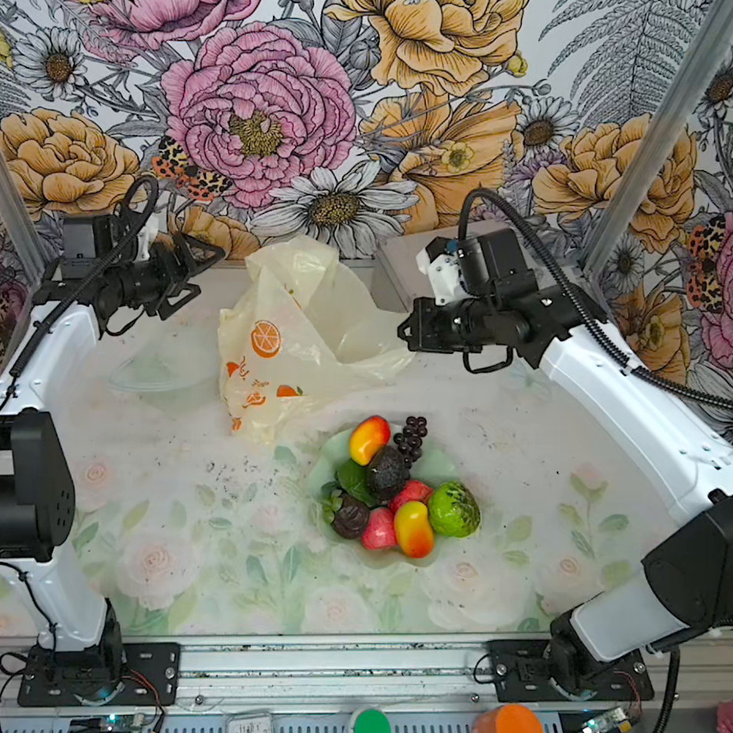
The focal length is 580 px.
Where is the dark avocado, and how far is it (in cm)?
(390, 469), 83.0 cm
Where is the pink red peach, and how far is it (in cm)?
(379, 533), 81.4 cm
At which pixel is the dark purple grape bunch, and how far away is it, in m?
(409, 441), 0.905 m
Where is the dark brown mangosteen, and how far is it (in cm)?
(351, 519), 80.8 cm
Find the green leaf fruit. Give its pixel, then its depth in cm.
(353, 477), 86.4 cm
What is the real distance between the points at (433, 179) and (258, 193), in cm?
34.5
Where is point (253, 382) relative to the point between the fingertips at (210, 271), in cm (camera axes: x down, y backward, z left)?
17.0, -1.5, -6.5
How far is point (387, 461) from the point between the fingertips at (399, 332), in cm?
18.9
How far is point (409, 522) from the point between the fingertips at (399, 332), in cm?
26.0
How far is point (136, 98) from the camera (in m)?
0.999
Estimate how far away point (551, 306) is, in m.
0.561
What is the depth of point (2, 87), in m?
0.981
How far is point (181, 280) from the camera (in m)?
0.780
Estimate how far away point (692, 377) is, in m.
0.982
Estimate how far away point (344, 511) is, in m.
0.809
